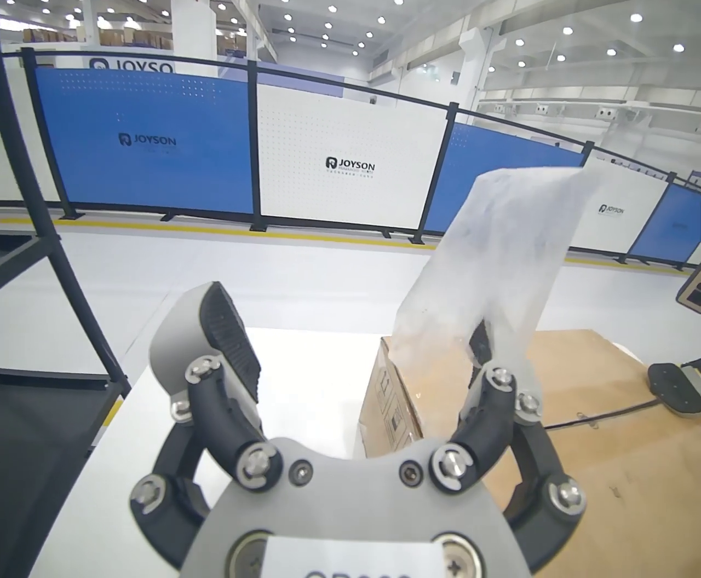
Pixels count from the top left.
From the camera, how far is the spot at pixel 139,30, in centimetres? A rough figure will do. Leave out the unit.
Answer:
380
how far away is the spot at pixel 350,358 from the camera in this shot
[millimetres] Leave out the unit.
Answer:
456
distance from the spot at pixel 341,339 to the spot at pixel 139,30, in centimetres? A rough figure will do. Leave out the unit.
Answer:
654
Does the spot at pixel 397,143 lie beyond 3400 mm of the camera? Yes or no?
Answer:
no
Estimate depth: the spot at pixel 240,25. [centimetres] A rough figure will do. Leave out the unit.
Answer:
410
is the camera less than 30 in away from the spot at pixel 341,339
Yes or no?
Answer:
yes
